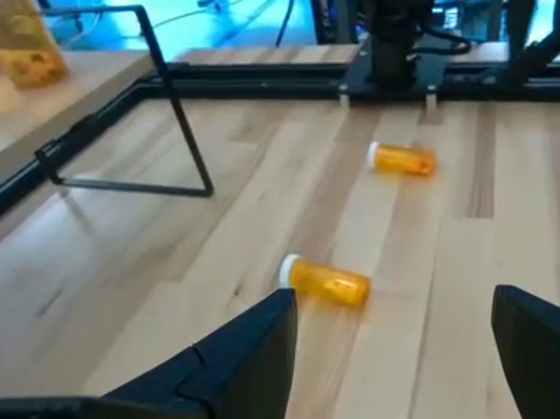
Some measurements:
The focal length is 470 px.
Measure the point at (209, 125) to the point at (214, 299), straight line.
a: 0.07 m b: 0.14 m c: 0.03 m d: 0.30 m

d: 0.30 m

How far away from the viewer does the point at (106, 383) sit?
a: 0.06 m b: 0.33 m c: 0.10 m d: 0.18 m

b: 0.33 m

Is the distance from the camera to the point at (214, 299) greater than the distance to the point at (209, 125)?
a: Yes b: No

b: No

